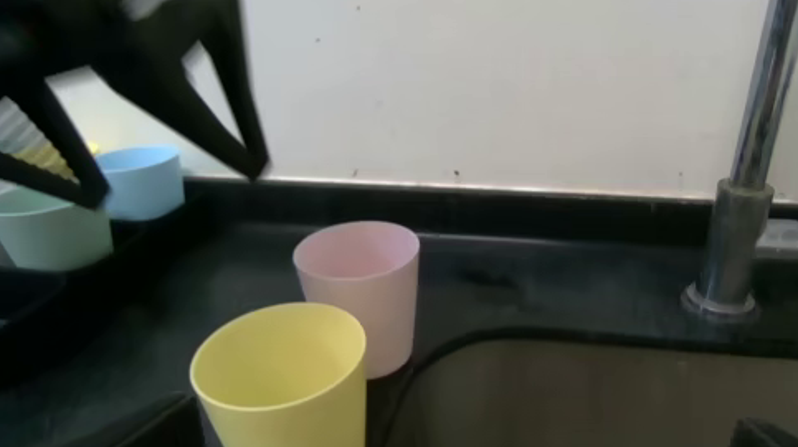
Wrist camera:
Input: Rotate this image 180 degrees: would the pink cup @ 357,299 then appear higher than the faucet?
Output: yes
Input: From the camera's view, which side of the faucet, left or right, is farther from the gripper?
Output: right
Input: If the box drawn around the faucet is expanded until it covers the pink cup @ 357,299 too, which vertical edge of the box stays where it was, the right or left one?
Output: right
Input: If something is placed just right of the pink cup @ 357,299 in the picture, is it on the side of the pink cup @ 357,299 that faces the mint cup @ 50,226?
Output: no
